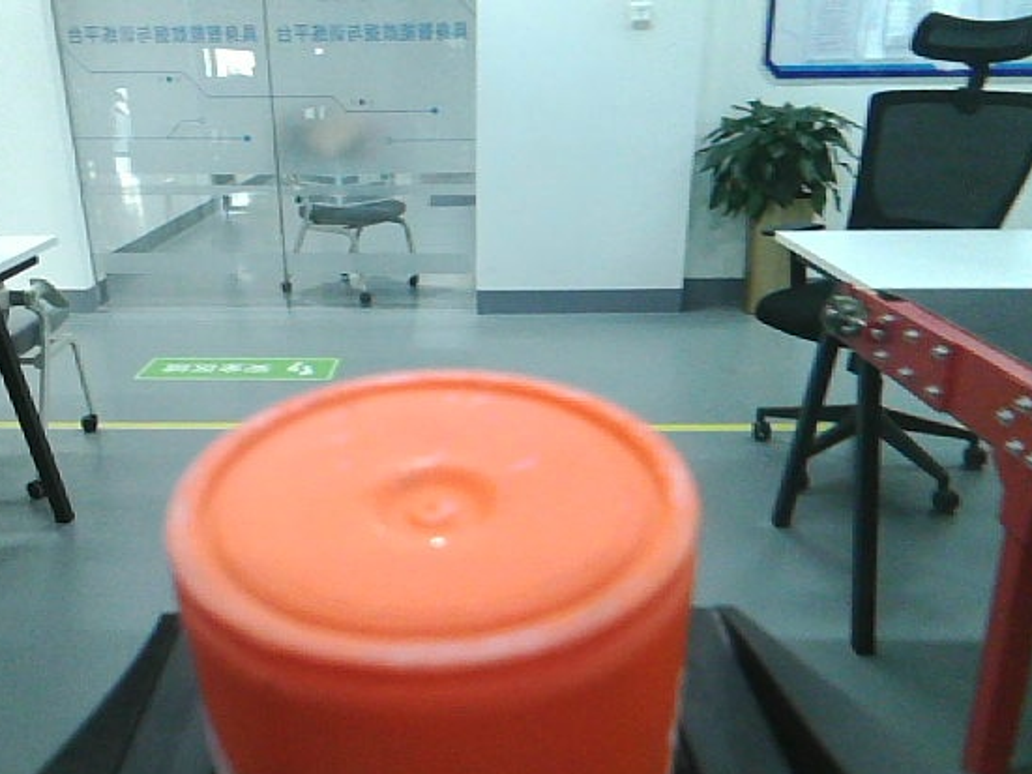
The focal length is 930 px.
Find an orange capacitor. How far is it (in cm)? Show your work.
Position in the image: (437, 619)
Opposite edges: (186, 635), (688, 635)
Size in the image = 688 - 186 = 502 px
Physical size ~ 4.1 cm
Distance = focal length * physical size / size in the image = 930 * 4.1 / 502 = 7.6 cm
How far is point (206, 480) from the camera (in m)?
0.085
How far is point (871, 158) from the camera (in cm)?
283.6
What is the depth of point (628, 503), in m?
0.080
